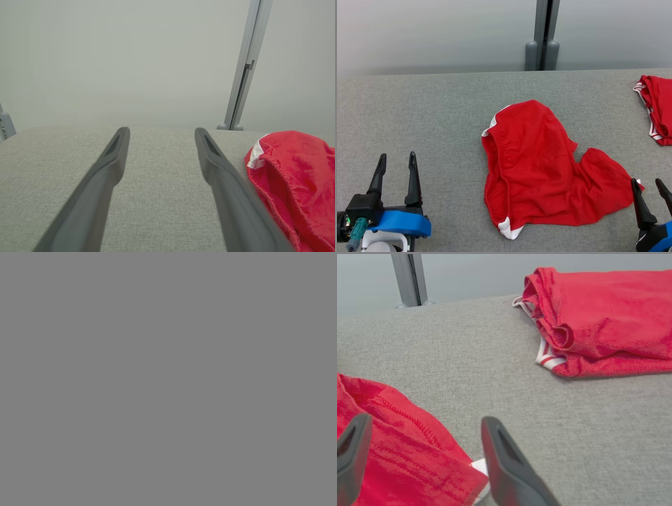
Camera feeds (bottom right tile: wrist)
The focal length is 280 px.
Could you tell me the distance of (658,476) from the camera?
18.2 centimetres

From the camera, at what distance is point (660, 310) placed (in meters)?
0.286

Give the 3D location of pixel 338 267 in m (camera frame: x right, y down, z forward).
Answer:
(-0.369, -0.259, 0.586)

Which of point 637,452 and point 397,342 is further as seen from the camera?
point 397,342

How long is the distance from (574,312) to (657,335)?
6.5 cm

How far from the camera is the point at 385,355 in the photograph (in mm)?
272

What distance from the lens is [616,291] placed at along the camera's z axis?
1.016 feet

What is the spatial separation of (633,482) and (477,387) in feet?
0.403

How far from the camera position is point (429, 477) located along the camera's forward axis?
134 millimetres

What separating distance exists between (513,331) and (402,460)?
206 millimetres

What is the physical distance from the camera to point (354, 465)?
0.240ft

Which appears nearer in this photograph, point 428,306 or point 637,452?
point 637,452

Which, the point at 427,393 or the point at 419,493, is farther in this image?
the point at 427,393

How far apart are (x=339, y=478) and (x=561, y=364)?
0.203 m

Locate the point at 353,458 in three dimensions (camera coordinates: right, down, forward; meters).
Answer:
(-0.044, 0.023, 0.073)

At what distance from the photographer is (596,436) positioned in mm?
203

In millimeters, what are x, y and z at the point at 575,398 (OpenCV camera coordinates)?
(52, 15, 230)

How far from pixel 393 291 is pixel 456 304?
331 mm

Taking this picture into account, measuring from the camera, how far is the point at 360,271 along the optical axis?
600 millimetres

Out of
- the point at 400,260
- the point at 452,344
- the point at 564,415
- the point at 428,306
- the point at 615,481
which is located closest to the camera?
the point at 615,481

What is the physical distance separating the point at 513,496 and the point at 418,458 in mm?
76

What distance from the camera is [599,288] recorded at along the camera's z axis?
1.031ft

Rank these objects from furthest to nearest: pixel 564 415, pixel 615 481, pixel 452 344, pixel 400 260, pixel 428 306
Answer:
pixel 400 260, pixel 428 306, pixel 452 344, pixel 564 415, pixel 615 481
